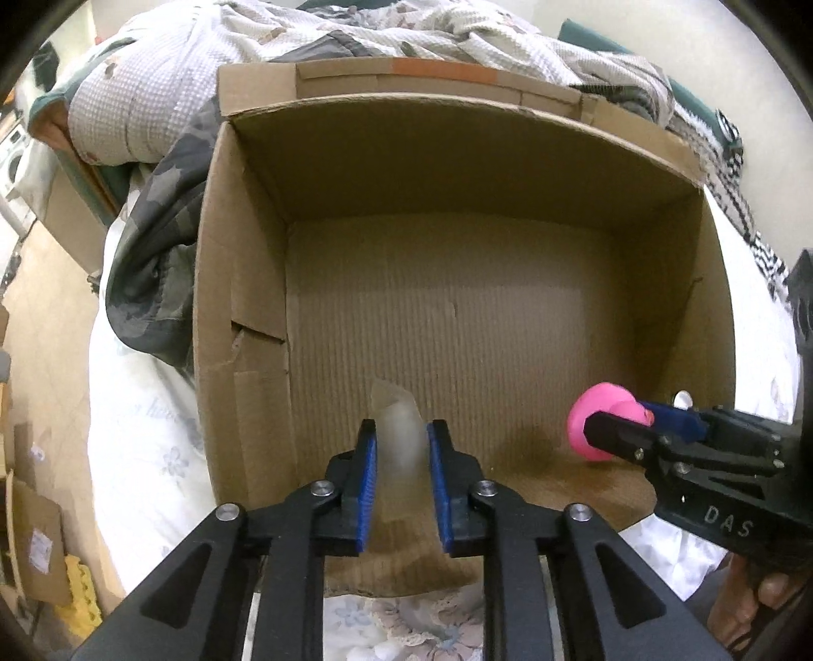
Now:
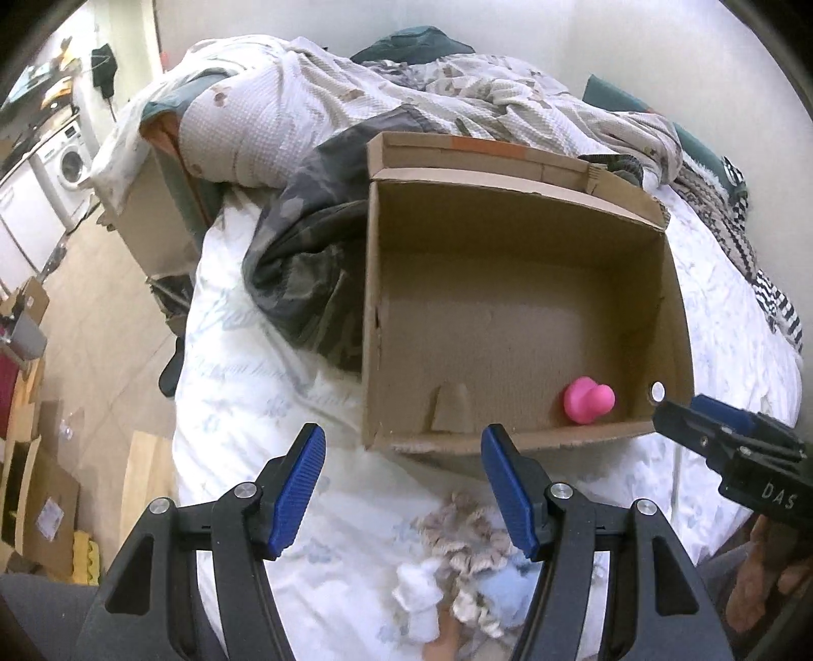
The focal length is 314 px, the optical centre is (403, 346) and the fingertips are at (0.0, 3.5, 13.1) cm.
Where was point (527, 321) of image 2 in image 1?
[507, 312]
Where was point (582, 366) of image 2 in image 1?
[586, 377]
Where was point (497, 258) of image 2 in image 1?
[460, 216]
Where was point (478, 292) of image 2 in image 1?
[434, 271]
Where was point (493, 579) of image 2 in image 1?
out of view
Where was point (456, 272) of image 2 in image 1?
[398, 242]
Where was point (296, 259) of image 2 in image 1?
[173, 255]
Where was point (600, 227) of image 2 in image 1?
[610, 169]
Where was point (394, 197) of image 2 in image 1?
[267, 140]
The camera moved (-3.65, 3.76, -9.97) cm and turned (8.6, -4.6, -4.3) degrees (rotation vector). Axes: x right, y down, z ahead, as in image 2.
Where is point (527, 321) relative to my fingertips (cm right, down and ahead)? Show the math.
Match in image 1: (507, 312)
Lens distortion: small
Corrected for the turn = (507, 312) rotated by (-8.6, 4.6, 4.3) degrees = (536, 368)
Shift in y = 368 - 321 = 47 px
Pixels from centre = 368 - 346 = 22 px
Depth = (focal length * move down - pixels from centre * move ahead) / shift = (314 * 3.76 - 22 * (-9.97)) / 47 = (1180.64 - (-219.34)) / 47 = 1399.98 / 47 = 29.8 cm
Right of the camera ≈ 12.5 cm
Down from the camera ≈ -2.5 cm
Offset = (right, down, depth) - fingertips = (12.5, -2.5, 29.8) - (0.0, 3.5, 13.1) = (12.5, -6.0, 16.7) cm
Between the fingers? no
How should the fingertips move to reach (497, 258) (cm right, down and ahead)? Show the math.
Match in image 1: (460, 216)
Lens distortion: small
Corrected for the turn = (460, 216) rotated by (-8.6, 4.6, 4.3) degrees = (491, 272)
Shift in y = 272 - 258 = 14 px
Pixels from centre = 272 - 346 = -74 px
Depth = (focal length * move down - pixels from centre * move ahead) / shift = (314 * 3.76 - (-74) * (-9.97)) / 14 = (1180.64 - 737.78) / 14 = 442.86 / 14 = 31.6 cm
Right of the camera ≈ 10.1 cm
Down from the camera ≈ -9.4 cm
Offset = (right, down, depth) - fingertips = (10.1, -9.4, 31.6) - (0.0, 3.5, 13.1) = (10.1, -12.9, 18.5) cm
Between the fingers? no
